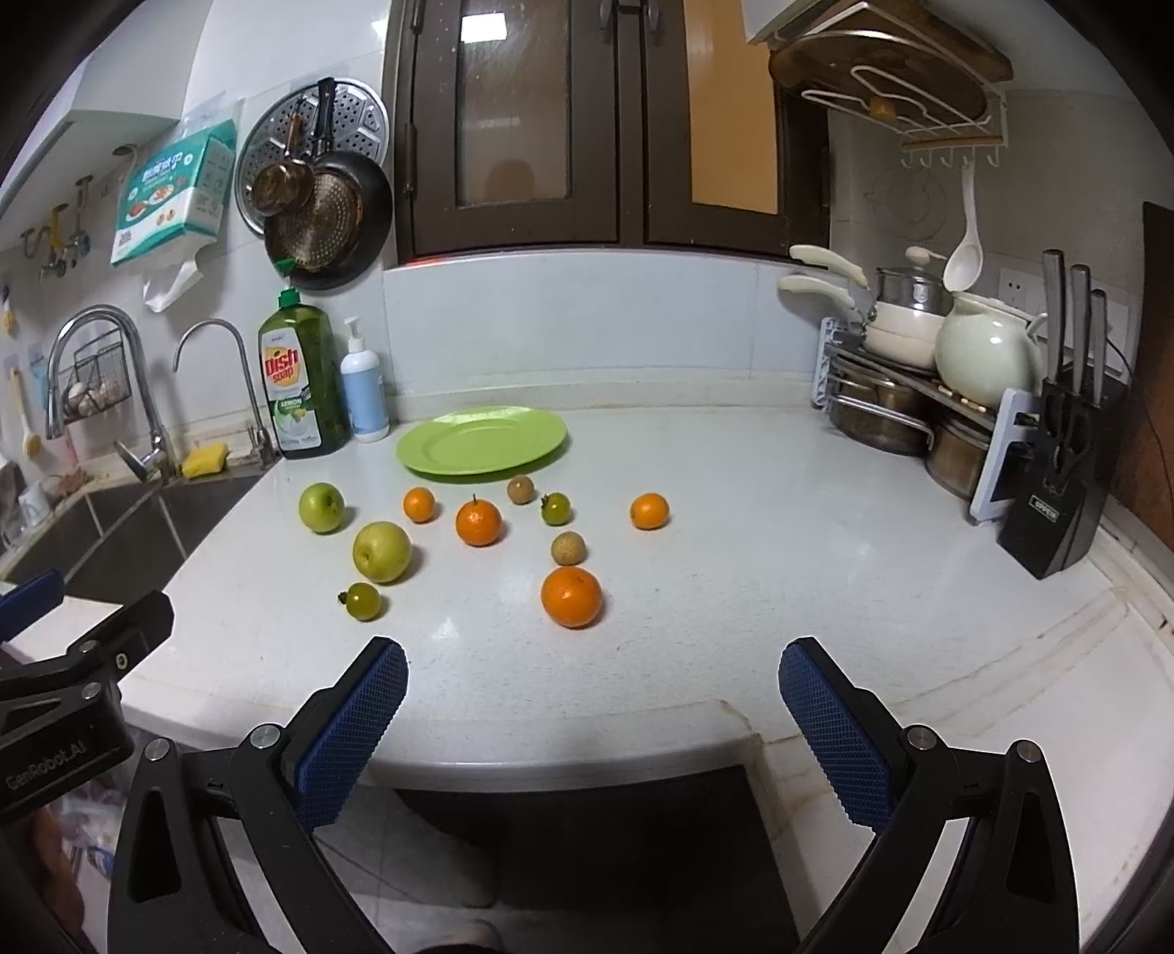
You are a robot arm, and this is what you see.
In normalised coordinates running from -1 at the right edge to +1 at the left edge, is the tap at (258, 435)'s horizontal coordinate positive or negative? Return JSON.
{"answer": "positive"}
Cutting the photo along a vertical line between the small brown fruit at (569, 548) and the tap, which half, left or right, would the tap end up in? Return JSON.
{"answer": "left"}
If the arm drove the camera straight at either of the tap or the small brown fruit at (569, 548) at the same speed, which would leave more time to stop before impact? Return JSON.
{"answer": "the tap"}
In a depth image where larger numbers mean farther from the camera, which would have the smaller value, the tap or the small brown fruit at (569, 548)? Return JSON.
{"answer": "the small brown fruit"}
